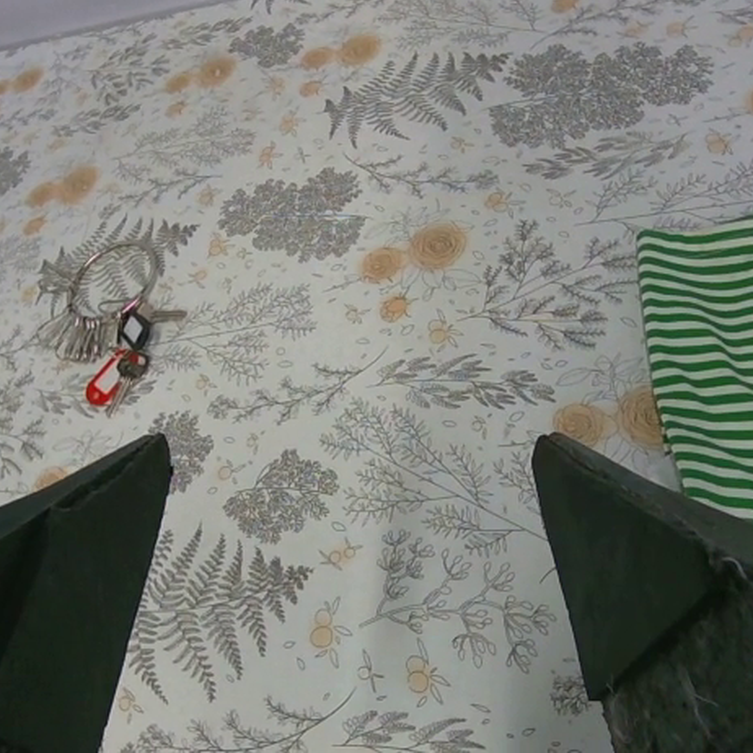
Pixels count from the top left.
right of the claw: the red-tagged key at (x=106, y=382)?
no

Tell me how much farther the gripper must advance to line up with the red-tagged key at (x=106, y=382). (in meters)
0.214

